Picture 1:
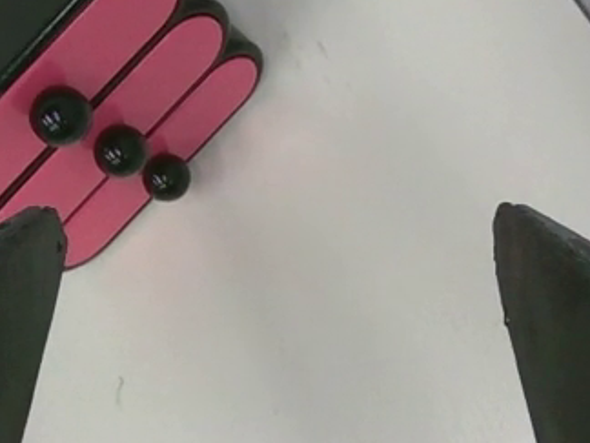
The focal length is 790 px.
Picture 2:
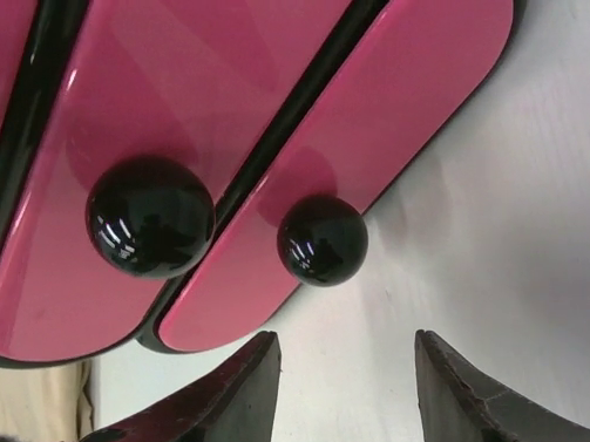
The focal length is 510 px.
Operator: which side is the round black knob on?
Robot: Left.
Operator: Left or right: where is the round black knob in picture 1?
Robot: Left.
